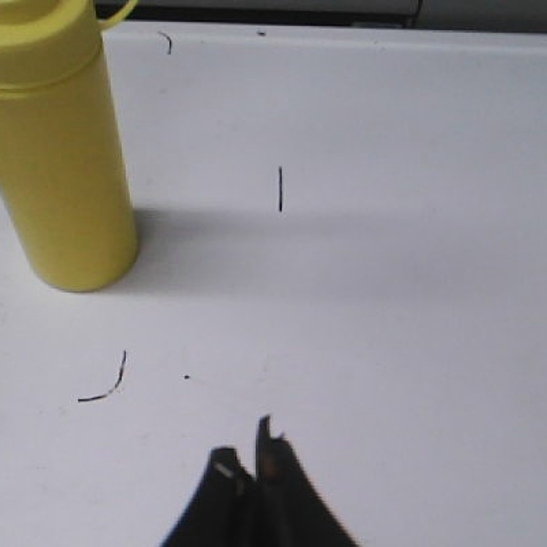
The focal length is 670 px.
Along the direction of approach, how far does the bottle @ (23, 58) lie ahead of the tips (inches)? 6.6
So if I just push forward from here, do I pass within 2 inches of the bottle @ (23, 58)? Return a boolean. false
